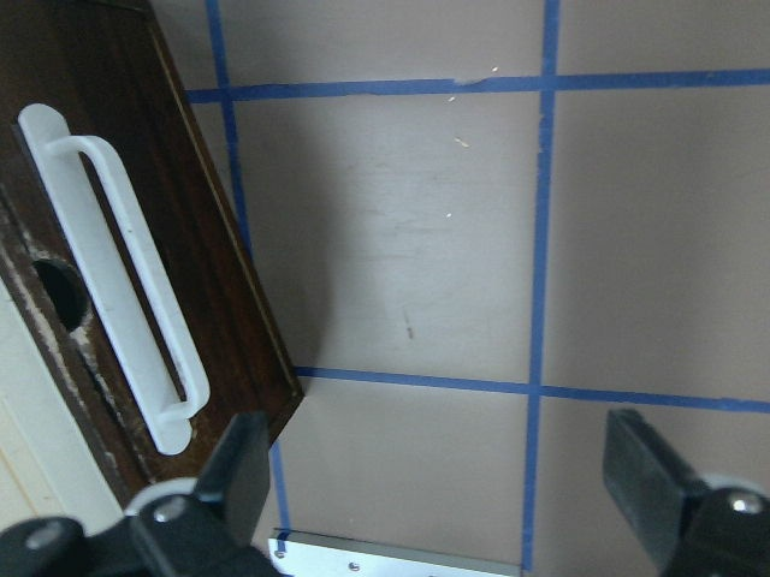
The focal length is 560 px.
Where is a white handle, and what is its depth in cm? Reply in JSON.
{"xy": [54, 149], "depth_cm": 28.6}
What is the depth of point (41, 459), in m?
0.268
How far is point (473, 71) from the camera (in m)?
0.384
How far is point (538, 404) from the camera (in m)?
0.461
